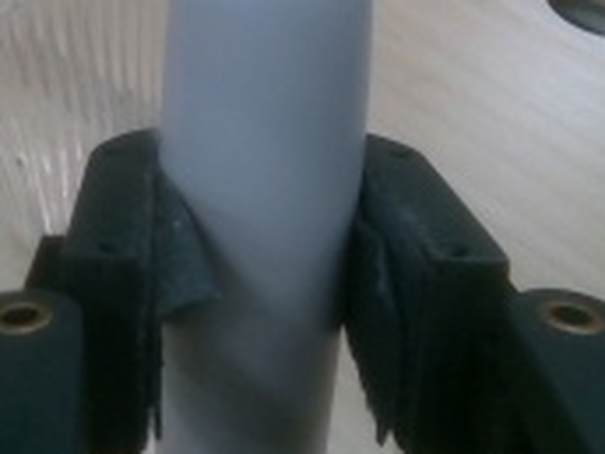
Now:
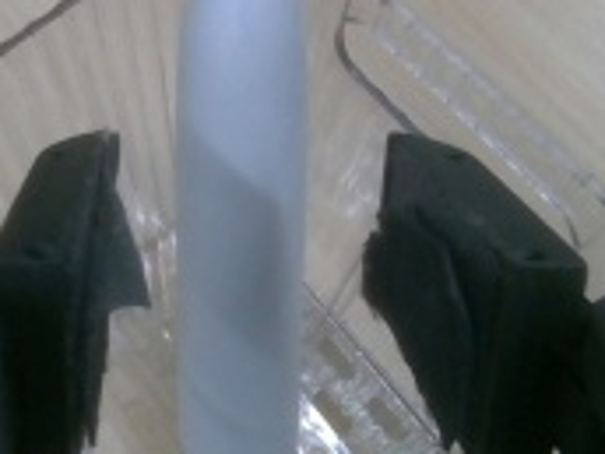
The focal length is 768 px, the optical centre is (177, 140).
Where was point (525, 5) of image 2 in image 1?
out of view
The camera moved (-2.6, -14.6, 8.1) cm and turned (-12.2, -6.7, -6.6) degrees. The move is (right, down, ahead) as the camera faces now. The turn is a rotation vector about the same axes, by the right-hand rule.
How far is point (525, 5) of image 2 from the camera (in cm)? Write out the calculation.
Same point in image 1: out of view, so can't triangulate
Depth ~ 27.1 cm
